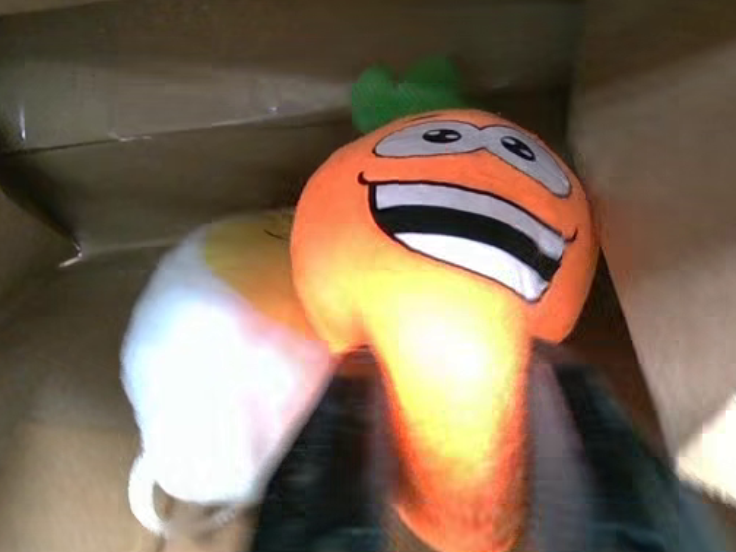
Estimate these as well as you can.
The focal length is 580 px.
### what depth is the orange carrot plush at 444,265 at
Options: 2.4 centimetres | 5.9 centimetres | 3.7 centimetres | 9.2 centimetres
9.2 centimetres

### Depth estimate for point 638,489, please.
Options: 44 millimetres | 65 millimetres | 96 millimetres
65 millimetres

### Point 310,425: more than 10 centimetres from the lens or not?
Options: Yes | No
No

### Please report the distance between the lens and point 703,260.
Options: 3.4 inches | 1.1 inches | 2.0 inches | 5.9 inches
3.4 inches

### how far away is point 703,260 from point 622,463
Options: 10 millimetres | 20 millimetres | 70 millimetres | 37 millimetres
37 millimetres

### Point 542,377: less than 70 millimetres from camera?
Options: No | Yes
No

